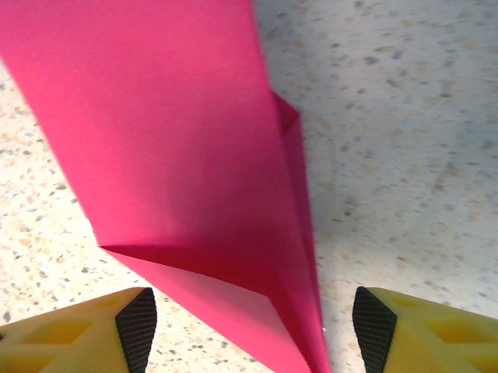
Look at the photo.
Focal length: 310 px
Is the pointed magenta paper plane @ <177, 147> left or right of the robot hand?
Left

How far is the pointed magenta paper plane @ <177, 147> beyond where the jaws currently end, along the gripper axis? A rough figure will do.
About 4 cm

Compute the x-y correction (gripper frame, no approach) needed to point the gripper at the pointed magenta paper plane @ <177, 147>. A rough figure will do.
Left by 3 cm, up by 4 cm

